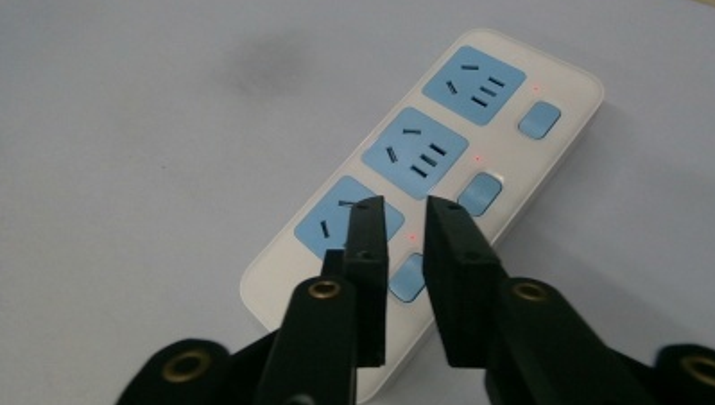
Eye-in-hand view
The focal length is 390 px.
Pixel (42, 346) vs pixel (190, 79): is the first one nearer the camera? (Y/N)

Y

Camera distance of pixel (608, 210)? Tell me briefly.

I'd say 0.166 m.

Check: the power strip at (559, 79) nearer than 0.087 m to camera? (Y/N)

N

